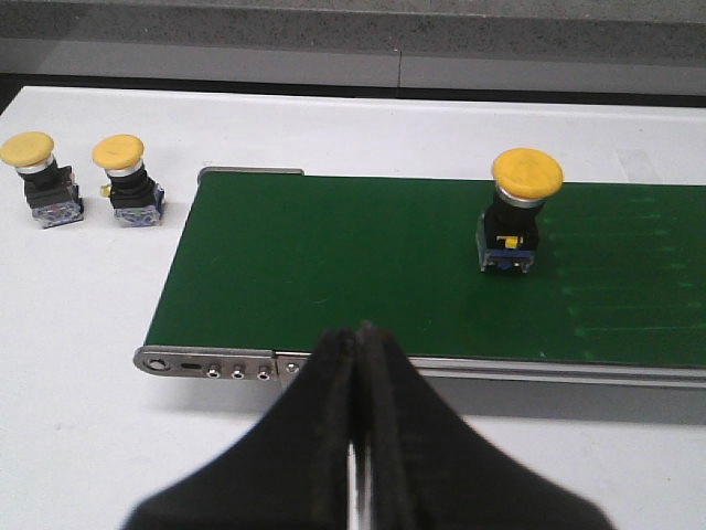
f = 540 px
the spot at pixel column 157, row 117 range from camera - 0.564m
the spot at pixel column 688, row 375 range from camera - 0.304m
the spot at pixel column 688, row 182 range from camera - 0.502m
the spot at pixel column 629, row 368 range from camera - 0.303m
